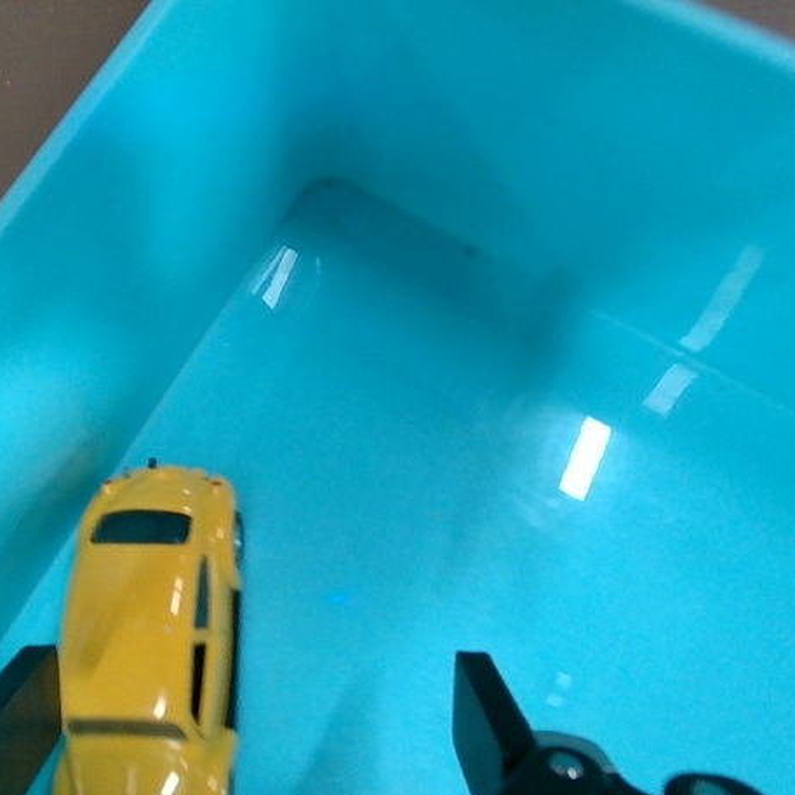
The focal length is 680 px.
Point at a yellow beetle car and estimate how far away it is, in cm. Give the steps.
Position in the image: (150, 621)
Edges: (62, 644), (235, 653)
Size in the image = √((235 - 62)² + (653 - 644)²) = 173 px
Actual size ≈ 4.7 cm
Distance = focal length × actual size / size in the image = 680 × 4.7 / 173 = 18.5 cm
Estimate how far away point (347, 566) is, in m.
0.20
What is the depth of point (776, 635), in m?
0.19
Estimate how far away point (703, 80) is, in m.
0.13
